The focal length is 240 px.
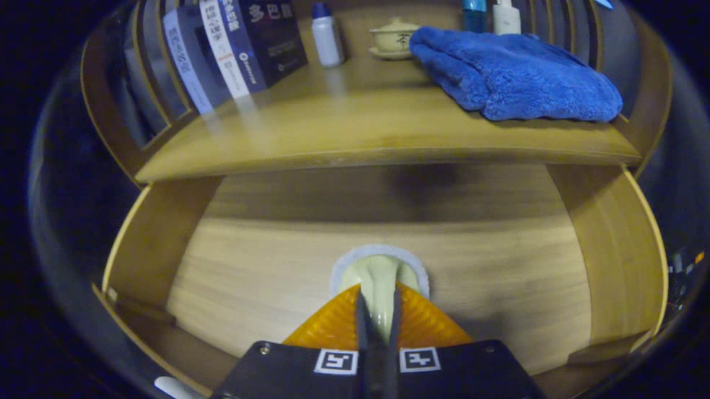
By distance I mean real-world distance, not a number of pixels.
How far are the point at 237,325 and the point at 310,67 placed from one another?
0.432 meters

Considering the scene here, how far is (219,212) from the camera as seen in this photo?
293mm

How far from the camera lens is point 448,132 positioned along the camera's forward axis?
13.4 cm

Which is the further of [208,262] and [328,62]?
[328,62]

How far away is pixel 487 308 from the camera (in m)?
0.149

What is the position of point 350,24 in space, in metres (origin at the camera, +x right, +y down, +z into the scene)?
(-0.020, -0.359, 0.308)

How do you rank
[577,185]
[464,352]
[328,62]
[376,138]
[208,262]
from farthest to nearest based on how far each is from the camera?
[328,62] > [208,262] > [577,185] > [376,138] > [464,352]

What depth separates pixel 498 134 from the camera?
0.410ft

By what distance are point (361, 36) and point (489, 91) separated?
1.129 feet

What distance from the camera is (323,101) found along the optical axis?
0.204m

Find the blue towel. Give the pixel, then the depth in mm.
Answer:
(516, 75), 99 mm

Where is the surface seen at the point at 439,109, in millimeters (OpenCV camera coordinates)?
(61, -78, 156)

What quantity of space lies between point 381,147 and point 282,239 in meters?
0.162

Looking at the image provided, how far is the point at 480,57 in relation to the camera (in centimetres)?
11.0

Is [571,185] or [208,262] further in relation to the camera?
[208,262]

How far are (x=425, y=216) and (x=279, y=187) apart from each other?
187mm

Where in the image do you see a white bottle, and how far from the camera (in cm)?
(326,35), 25.8 cm

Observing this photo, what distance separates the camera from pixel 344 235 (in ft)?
0.747

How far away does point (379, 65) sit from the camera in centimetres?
27.4
